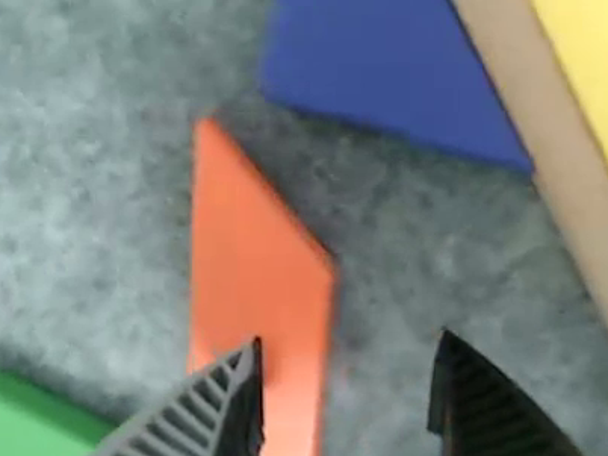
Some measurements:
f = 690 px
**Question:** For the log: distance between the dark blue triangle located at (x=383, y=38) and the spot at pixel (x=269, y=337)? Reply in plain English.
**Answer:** A string stretched from the dark blue triangle located at (x=383, y=38) to the spot at pixel (x=269, y=337) would measure 5.1 centimetres.

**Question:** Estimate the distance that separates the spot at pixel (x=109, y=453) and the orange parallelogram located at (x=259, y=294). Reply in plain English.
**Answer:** distance from the spot at pixel (x=109, y=453) to the orange parallelogram located at (x=259, y=294) is roughly 3.4 centimetres

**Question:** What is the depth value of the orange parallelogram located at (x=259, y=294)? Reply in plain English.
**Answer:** The z-distance from the camera to the orange parallelogram located at (x=259, y=294) is 11.1 centimetres.

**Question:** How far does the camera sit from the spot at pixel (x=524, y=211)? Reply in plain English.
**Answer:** Looking through the camera, the spot at pixel (x=524, y=211) is about 11.9 centimetres away.

